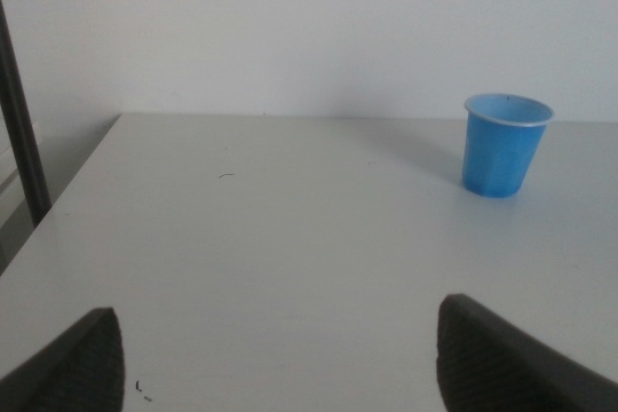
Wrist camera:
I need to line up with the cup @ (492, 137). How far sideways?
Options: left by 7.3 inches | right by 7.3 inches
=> right by 7.3 inches
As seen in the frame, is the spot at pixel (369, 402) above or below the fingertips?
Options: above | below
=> below
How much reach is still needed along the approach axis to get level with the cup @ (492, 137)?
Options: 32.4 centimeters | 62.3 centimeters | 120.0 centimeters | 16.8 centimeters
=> 32.4 centimeters
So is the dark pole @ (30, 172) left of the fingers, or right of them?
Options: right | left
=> left
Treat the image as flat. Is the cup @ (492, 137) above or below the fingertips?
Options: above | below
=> above
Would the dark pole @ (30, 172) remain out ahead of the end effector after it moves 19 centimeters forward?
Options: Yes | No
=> Yes
